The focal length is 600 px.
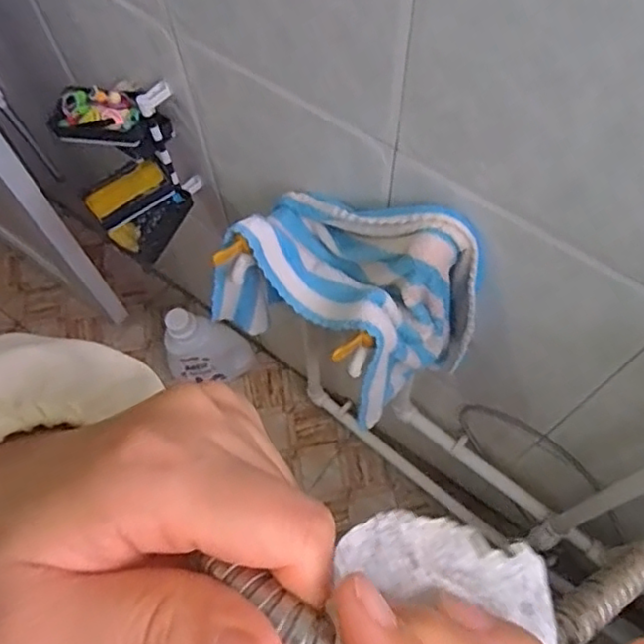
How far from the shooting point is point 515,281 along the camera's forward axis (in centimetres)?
62.5

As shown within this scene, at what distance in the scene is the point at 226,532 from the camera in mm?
133

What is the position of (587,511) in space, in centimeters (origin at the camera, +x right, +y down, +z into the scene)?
(36.3, 25.8, 81.3)

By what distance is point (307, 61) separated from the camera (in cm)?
55.7

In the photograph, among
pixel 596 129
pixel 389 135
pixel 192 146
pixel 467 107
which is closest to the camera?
pixel 596 129

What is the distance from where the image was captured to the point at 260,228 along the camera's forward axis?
2.136 ft

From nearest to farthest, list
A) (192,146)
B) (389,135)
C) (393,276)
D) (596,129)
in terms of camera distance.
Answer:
(596,129)
(389,135)
(393,276)
(192,146)

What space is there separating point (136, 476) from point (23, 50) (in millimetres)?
1155

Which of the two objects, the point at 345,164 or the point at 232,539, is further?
the point at 345,164

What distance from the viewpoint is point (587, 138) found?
1.392ft

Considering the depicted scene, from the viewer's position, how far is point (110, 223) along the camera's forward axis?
83.0 cm

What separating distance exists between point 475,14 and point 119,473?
0.392m

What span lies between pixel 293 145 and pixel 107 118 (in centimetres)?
24.4

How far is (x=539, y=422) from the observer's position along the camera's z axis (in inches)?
32.39

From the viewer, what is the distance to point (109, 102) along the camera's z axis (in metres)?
0.768

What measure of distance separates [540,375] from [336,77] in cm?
43.5

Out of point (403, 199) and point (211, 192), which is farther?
point (211, 192)

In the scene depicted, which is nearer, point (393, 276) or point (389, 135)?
point (389, 135)

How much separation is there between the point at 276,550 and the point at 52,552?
4.9 cm

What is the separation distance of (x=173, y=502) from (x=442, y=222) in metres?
0.480

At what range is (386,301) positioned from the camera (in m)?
0.619

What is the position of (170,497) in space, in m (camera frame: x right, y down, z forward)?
(-0.032, 0.037, 0.132)

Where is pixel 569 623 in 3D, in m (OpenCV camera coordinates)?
(0.075, 0.091, 0.182)
